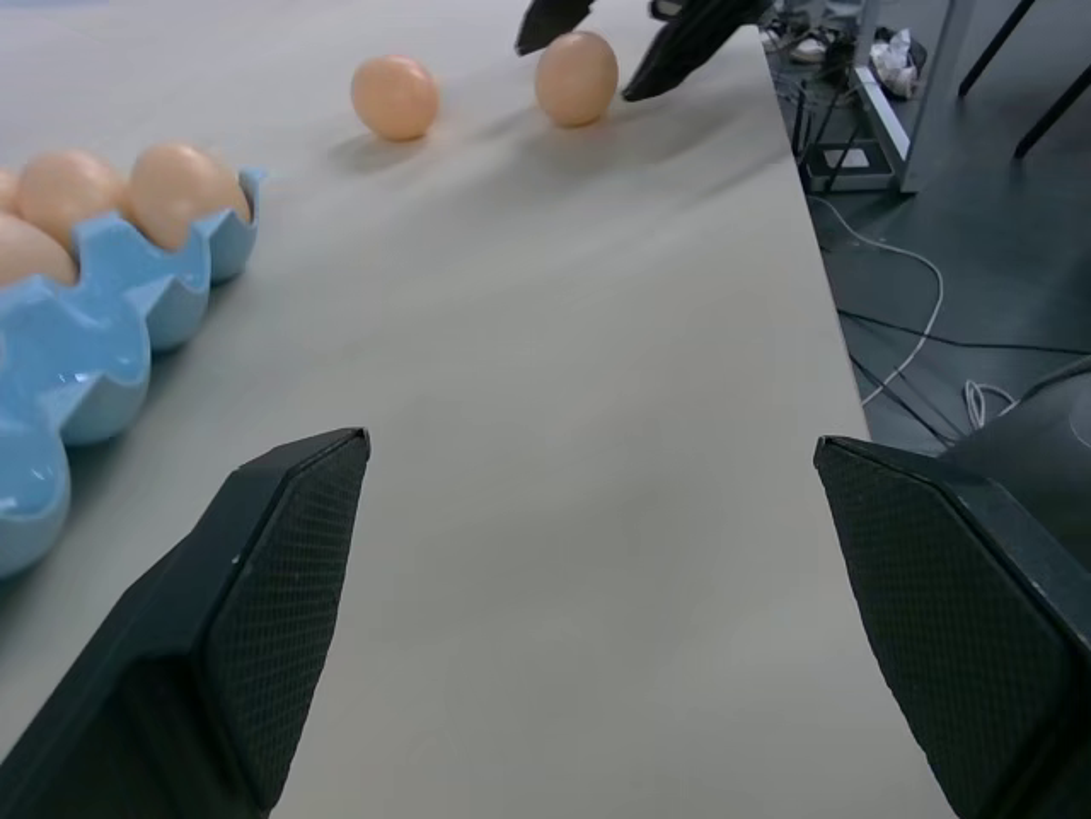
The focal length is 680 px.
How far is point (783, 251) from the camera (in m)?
0.26
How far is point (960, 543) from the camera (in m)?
0.07
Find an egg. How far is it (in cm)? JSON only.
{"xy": [179, 186], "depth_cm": 26.7}
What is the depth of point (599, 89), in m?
0.33
